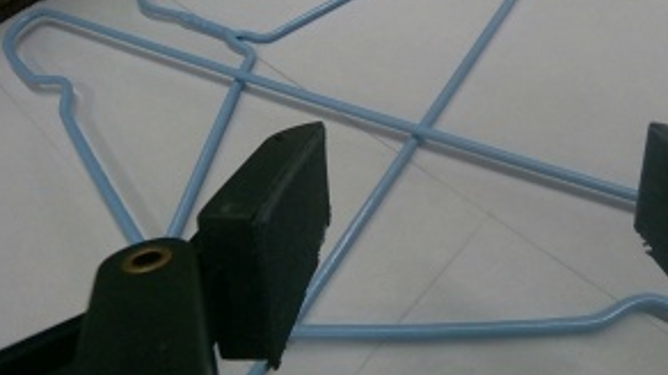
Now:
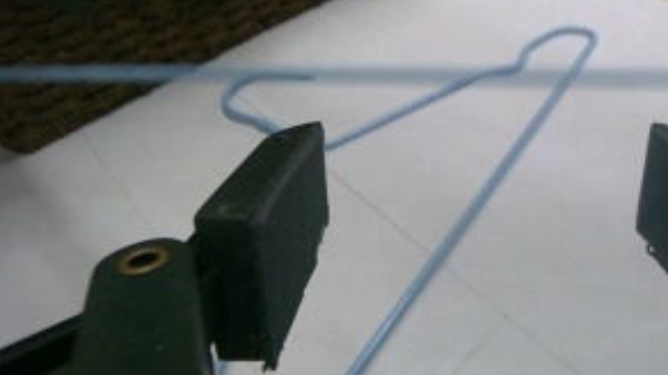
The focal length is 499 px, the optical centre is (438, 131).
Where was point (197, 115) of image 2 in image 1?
[110, 16]
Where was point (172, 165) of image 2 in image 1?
[82, 76]
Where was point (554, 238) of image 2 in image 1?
[544, 122]
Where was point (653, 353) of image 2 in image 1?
hidden
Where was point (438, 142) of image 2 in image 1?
[400, 24]
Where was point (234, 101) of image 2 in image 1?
out of view
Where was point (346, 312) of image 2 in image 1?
hidden
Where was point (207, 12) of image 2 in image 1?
out of view
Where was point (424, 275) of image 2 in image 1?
[390, 175]
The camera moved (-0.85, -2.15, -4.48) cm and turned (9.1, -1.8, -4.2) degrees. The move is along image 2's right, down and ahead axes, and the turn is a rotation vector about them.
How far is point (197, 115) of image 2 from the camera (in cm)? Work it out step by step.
Match in image 1: (110, 16)
Lens distortion: small
Without the rotation = (110, 16) rotated by (-9.1, 1.8, 4.2) degrees = (146, 77)
Shift in x = 146 - 197 = -51 px
Pixels from centre = 146 - 438 = -292 px
Depth = (focal length * move right - pixels from centre * move ahead) / shift = (499 * (-0.85) - (-292) * (-4.48)) / (-51) = (-424.15 - 1308.16) / (-51) = -1732.31 / (-51) = 34.0 cm
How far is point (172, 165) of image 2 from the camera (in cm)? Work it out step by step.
Match in image 1: (82, 76)
Lens distortion: small
Without the rotation = (82, 76) rotated by (-9.1, 1.8, 4.2) degrees = (110, 131)
Shift in x = 110 - 172 = -62 px
Pixels from centre = 110 - 438 = -328 px
Depth = (focal length * move right - pixels from centre * move ahead) / shift = (499 * (-0.85) - (-328) * (-4.48)) / (-62) = (-424.15 - 1469.44) / (-62) = -1893.59 / (-62) = 30.5 cm
